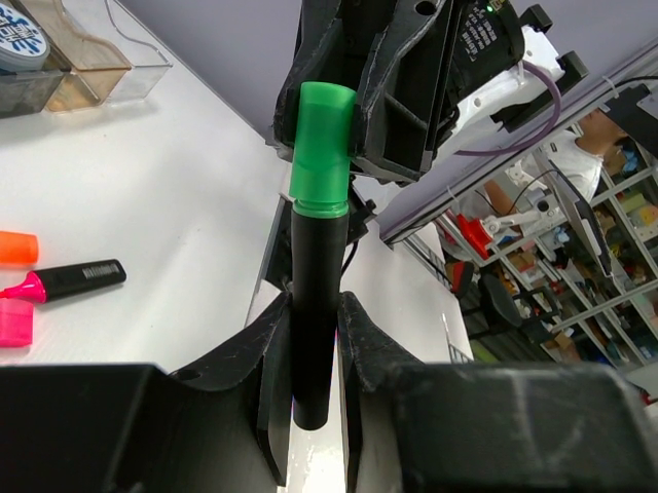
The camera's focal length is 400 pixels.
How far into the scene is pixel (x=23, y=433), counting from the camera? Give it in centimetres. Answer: 3.1
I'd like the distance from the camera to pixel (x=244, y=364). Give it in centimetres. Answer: 7.9
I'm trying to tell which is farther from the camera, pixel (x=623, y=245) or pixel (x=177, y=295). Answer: pixel (x=623, y=245)
